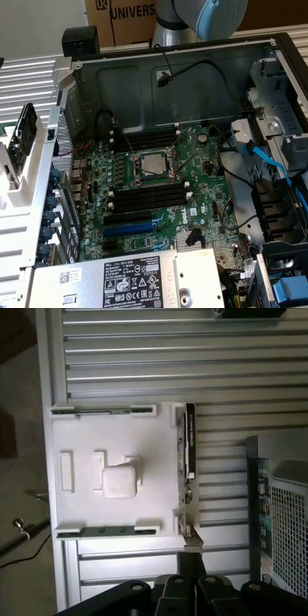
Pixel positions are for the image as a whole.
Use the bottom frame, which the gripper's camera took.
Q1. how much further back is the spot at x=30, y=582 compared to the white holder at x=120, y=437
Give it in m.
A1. It's 0.904m deeper.

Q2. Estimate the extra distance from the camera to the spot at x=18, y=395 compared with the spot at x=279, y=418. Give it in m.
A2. By about 0.870m.

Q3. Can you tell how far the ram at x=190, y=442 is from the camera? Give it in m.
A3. The camera is 0.291m from the ram at x=190, y=442.

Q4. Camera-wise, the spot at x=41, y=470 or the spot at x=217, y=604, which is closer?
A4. The spot at x=217, y=604 is closer to the camera.

